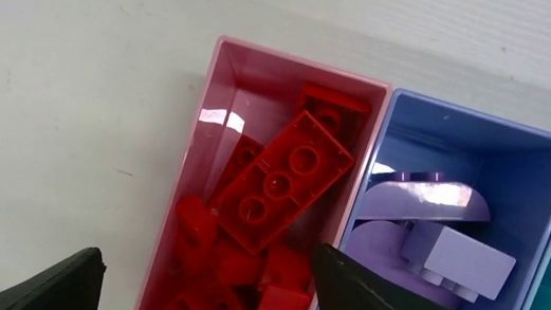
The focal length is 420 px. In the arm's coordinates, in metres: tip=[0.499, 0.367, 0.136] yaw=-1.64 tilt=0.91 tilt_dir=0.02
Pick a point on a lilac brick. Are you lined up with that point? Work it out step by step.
Lilac brick: at (451, 260)
Going straight down, the gripper lands at: (224, 244)
Error right in the picture ≈ 0.096 m
Error up in the picture ≈ -0.005 m
Picture right, in the arm's axes = (cos(yaw), sin(yaw)) = (cos(-1.64), sin(-1.64)) = (-0.069, -0.998)
Picture up, in the arm's axes = (-sin(yaw), cos(yaw)) = (0.998, -0.069)
Move = error right × picture right + error up × picture up = 0.096 × (-0.069, -0.998) + (-0.005) × (0.998, -0.069) = (-0.012, -0.095) m
New position = tip + move = (0.499, 0.367) + (-0.012, -0.095) = (0.487, 0.272) m
Length of the move = √((-0.012)² + (-0.095)²) = 0.096 m
Lined up (within 0.02 m)? 0.096 ≥ 0.02, so no
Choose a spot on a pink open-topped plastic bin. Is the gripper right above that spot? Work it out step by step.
Pink open-topped plastic bin: at (256, 81)
Going straight down, the gripper lands at: (224, 244)
Error right in the picture ≈ 0.016 m
Error up in the picture ≈ 0.083 m
Picture right, in the arm's axes = (cos(yaw), sin(yaw)) = (cos(-1.64), sin(-1.64)) = (-0.069, -0.998)
Picture up, in the arm's axes = (-sin(yaw), cos(yaw)) = (0.998, -0.069)
Move = error right × picture right + error up × picture up = 0.016 × (-0.069, -0.998) + 0.083 × (0.998, -0.069) = (0.082, -0.022) m
New position = tip + move = (0.499, 0.367) + (0.082, -0.022) = (0.581, 0.345) m
Length of the move = √(0.082² + (-0.022)²) = 0.085 m
Lined up (within 0.02 m)? 0.085 ≥ 0.02, so no
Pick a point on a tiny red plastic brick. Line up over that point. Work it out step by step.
Tiny red plastic brick: at (302, 161)
Going straight down, the gripper lands at: (224, 244)
Error right in the picture ≈ 0.036 m
Error up in the picture ≈ 0.038 m
Picture right, in the arm's axes = (cos(yaw), sin(yaw)) = (cos(-1.64), sin(-1.64)) = (-0.069, -0.998)
Picture up, in the arm's axes = (-sin(yaw), cos(yaw)) = (0.998, -0.069)
Move = error right × picture right + error up × picture up = 0.036 × (-0.069, -0.998) + 0.038 × (0.998, -0.069) = (0.035, -0.039) m
New position = tip + move = (0.499, 0.367) + (0.035, -0.039) = (0.534, 0.328) m
Length of the move = √(0.035² + (-0.039)²) = 0.052 m
Lined up already (within 0.02 m)? 0.052 ≥ 0.02, so no
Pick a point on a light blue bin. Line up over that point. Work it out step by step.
Light blue bin: at (508, 160)
Going straight down, the gripper lands at: (224, 244)
Error right in the picture ≈ 0.136 m
Error up in the picture ≈ 0.038 m
Picture right, in the arm's axes = (cos(yaw), sin(yaw)) = (cos(-1.64), sin(-1.64)) = (-0.069, -0.998)
Picture up, in the arm's axes = (-sin(yaw), cos(yaw)) = (0.998, -0.069)
Move = error right × picture right + error up × picture up = 0.136 × (-0.069, -0.998) + 0.038 × (0.998, -0.069) = (0.029, -0.138) m
New position = tip + move = (0.499, 0.367) + (0.029, -0.138) = (0.528, 0.229) m
Length of the move = √(0.029² + (-0.138)²) = 0.141 m
Lined up already (within 0.02 m)? 0.141 ≥ 0.02, so no
